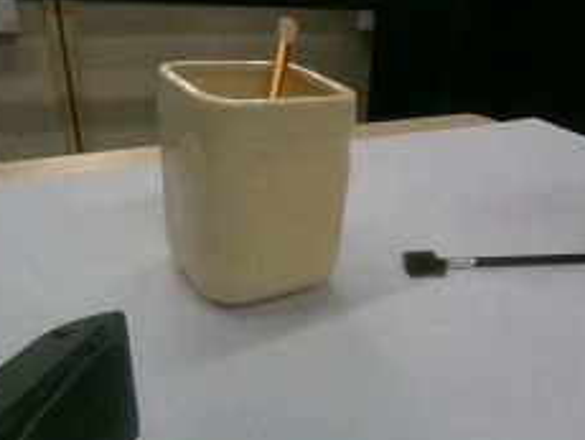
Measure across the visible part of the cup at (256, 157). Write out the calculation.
Actual span ≈ 13.5 cm
Opposite edges: (256, 62), (256, 301)
Span in pixels = 301 - 62 = 239 px
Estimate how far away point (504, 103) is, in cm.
141.3
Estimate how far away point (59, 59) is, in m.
1.30
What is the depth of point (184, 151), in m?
0.26
